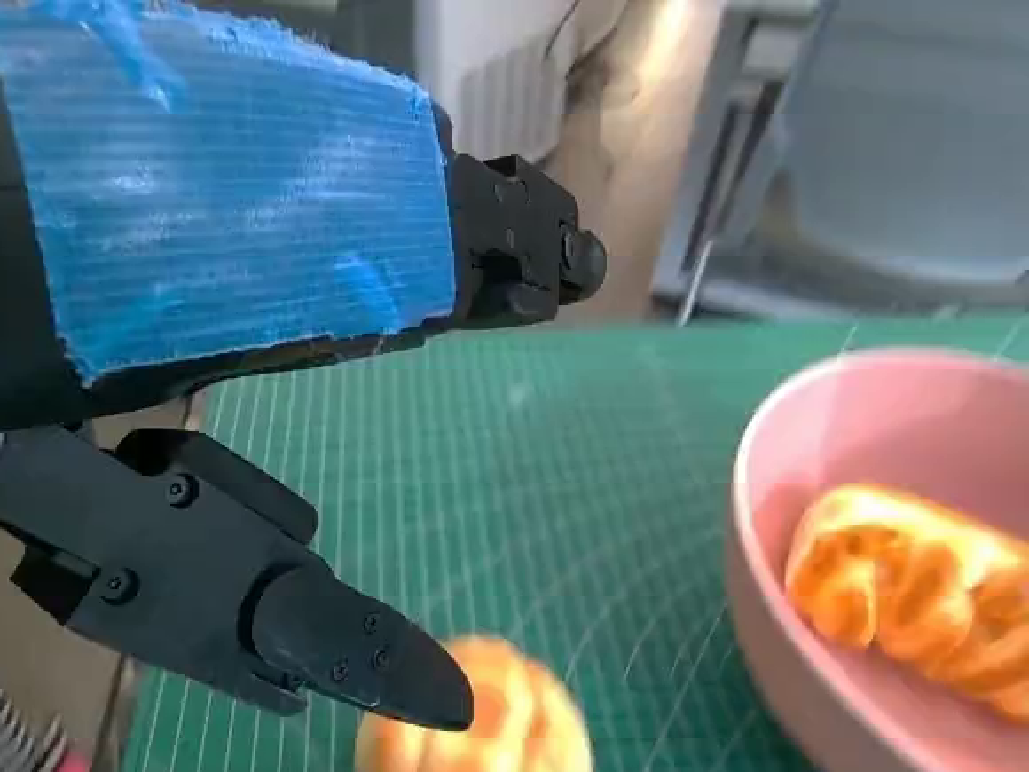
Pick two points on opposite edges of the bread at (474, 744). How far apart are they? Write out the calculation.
Physical size ~ 7.7 cm
Opposite edges: (357, 744), (589, 744)
Apparent size = 589 - 357 = 232 px
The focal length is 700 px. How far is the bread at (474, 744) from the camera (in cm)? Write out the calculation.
Distance = focal length * physical size / apparent size = 700 * 7.7 / 232 = 23.2 cm
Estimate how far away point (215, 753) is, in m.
0.256
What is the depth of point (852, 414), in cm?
30.0
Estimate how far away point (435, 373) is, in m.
0.410
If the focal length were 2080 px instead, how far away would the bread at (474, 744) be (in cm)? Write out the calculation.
Distance = focal length * physical size / apparent size = 2080 * 7.7 / 232 = 69.0 cm
